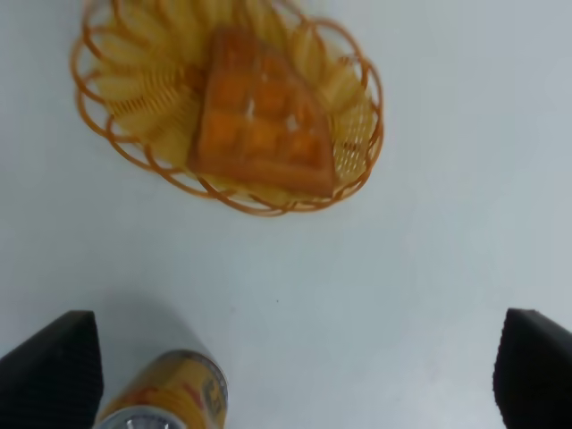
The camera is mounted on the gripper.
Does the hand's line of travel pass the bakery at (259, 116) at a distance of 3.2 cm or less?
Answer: Yep
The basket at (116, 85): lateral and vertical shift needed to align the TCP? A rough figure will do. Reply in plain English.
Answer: In the wrist camera view, aligning the jaws with the basket at (116, 85) takes a move of 10 cm to the left and 2 cm up.
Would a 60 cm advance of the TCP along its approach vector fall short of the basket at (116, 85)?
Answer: Nope
